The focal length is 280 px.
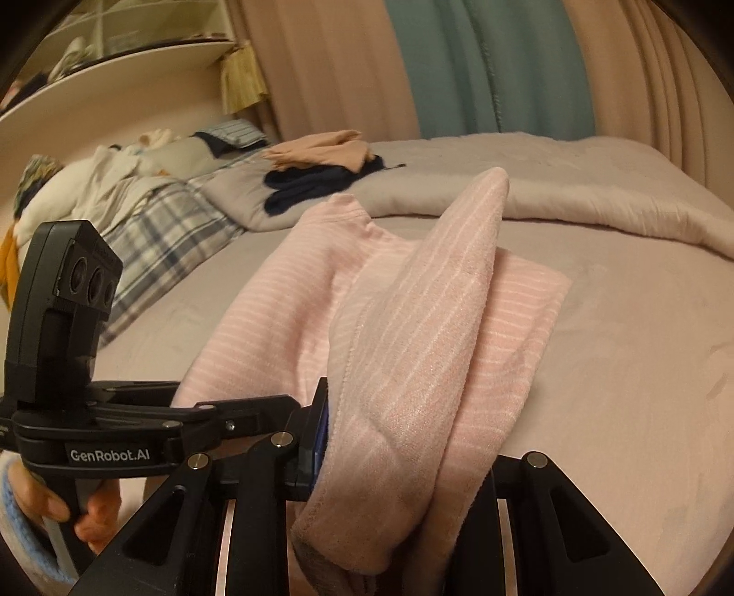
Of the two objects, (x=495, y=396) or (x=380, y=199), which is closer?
(x=495, y=396)

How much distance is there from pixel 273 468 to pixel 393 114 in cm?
132.5

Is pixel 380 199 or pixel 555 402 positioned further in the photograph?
pixel 380 199

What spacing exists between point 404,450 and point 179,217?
849mm

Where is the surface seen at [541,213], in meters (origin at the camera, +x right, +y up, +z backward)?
(0.311, 0.169, -0.409)

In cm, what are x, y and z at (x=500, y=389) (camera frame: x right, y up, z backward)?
(4.2, -2.4, -7.9)

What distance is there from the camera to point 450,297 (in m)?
0.09

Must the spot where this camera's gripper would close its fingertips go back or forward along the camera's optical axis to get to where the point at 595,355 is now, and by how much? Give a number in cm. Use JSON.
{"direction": "forward", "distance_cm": 7.8}

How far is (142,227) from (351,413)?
2.680 feet

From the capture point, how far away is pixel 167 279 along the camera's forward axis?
617 millimetres

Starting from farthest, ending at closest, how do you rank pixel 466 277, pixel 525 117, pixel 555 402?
pixel 525 117 → pixel 555 402 → pixel 466 277

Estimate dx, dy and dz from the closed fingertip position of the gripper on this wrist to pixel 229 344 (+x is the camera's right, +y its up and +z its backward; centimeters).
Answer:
(-6.9, 1.9, -0.4)

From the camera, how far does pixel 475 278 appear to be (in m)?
0.09

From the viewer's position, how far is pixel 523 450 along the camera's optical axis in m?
0.17

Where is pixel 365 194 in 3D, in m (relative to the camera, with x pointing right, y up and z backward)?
(0.005, 0.257, -0.596)

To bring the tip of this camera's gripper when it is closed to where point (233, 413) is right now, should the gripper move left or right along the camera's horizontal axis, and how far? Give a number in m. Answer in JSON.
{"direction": "left", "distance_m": 0.057}

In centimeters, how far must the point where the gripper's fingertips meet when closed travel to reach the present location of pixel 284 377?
4.3

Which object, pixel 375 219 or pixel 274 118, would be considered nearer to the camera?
pixel 375 219

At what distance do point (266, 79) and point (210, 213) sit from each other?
89.0 cm

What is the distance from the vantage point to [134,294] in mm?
537

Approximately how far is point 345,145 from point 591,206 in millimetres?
563

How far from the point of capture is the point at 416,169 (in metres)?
0.62

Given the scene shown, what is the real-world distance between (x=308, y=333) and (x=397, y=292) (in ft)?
0.23

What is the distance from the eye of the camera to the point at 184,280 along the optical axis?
65.1 cm

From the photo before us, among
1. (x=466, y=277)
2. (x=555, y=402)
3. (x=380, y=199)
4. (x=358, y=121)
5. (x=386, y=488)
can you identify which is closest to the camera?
(x=386, y=488)

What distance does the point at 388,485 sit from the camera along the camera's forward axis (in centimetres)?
6.5

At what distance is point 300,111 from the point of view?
113.3 centimetres
